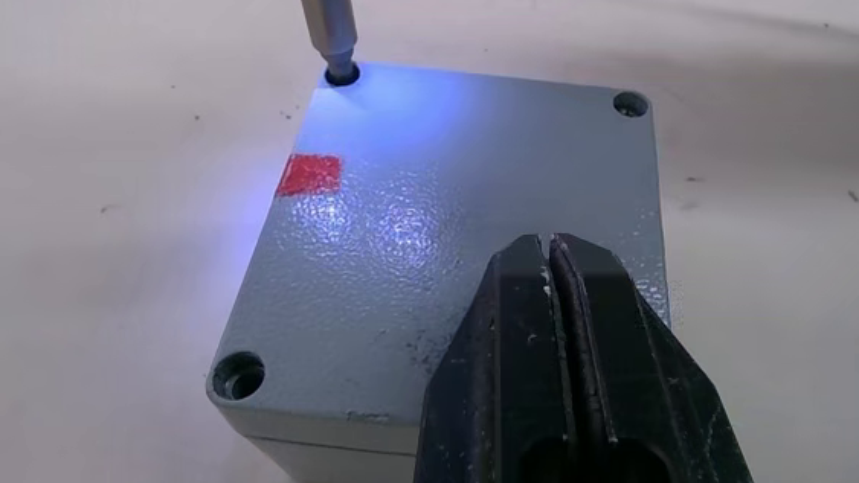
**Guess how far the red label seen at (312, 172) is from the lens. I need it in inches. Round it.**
Roughly 4 in.

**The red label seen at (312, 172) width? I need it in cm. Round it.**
Roughly 1 cm.

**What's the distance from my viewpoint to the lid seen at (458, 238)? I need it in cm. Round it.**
Roughly 11 cm.

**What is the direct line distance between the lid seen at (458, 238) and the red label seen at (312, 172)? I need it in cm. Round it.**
Roughly 3 cm.

